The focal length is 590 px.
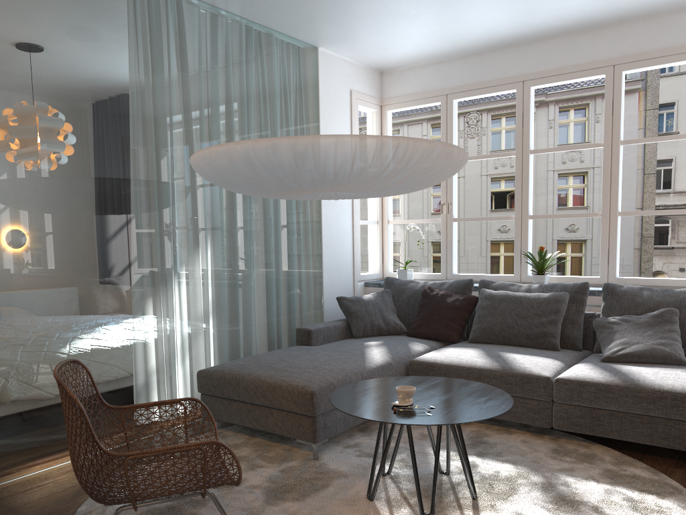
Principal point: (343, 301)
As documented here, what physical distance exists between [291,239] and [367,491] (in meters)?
2.46

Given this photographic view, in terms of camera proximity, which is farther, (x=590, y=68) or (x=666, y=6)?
(x=590, y=68)

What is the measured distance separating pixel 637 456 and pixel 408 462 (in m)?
1.26

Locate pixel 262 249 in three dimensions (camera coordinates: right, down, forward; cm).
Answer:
(-60, -39, 447)

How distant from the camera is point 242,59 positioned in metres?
4.21

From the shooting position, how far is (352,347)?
4.26 m

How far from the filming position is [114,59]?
3413mm

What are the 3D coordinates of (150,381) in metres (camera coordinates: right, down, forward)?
(-1.21, 0.50, 3.72)

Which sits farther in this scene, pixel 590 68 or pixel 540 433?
pixel 590 68

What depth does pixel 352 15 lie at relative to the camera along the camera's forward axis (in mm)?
4194

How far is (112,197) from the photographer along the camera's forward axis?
345cm

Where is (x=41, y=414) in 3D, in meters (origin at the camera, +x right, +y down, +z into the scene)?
(-1.61, 0.60, 3.17)

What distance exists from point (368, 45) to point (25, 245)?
124 inches

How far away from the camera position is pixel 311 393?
3207mm

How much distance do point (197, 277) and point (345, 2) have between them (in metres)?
2.09

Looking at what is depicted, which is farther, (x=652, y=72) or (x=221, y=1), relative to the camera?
(x=652, y=72)

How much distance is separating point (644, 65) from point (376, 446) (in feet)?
11.5

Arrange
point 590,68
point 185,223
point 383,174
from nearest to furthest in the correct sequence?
1. point 383,174
2. point 185,223
3. point 590,68

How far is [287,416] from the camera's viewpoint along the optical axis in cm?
334

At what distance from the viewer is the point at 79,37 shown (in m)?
3.24

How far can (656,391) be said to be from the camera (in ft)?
10.2

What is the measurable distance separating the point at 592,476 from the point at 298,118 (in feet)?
10.9

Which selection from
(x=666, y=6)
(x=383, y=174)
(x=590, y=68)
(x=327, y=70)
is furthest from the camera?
(x=327, y=70)
